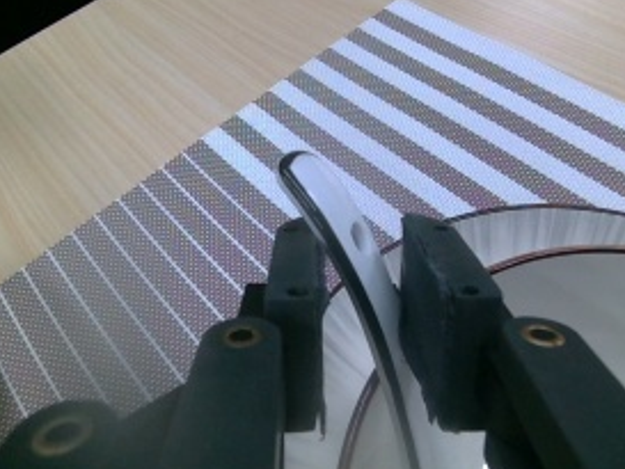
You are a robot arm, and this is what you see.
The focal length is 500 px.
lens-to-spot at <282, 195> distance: 226 mm.
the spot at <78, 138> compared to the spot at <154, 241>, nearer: The spot at <154, 241>.
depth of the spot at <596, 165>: 213 mm.
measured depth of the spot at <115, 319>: 204 mm.
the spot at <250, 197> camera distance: 228 mm.
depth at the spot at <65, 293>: 213 mm.
